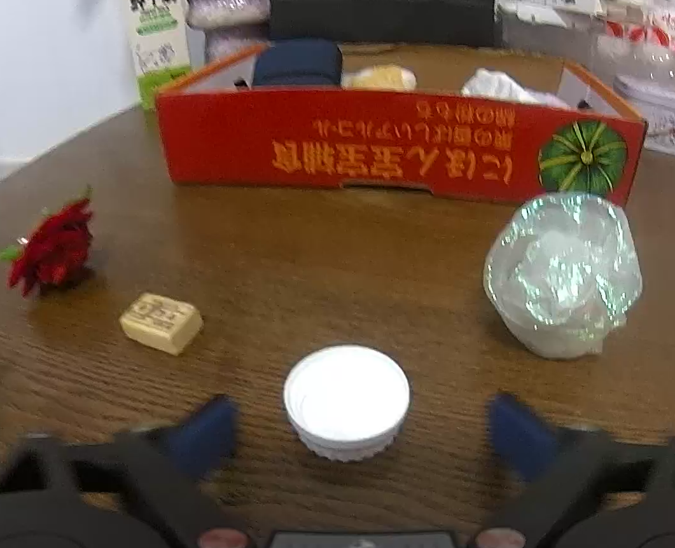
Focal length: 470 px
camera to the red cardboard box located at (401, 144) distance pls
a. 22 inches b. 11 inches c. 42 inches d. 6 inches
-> b
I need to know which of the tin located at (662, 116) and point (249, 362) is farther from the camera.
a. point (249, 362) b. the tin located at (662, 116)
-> b
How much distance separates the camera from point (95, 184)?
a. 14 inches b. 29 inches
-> a
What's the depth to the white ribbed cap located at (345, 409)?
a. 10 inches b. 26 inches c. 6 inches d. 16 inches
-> c
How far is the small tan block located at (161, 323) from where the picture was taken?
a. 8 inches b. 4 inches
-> a
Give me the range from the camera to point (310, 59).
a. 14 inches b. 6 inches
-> a
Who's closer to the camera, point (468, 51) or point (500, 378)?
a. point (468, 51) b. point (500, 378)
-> b
